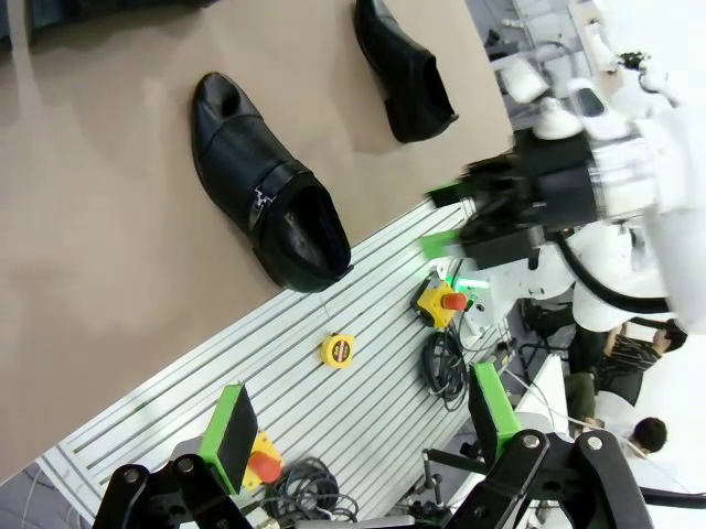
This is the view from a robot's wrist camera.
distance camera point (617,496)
roughly 69mm
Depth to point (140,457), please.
roughly 473mm
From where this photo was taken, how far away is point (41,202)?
roughly 296mm
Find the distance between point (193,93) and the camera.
roughly 400mm
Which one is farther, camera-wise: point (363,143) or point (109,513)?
point (363,143)
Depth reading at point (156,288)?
roughly 379mm
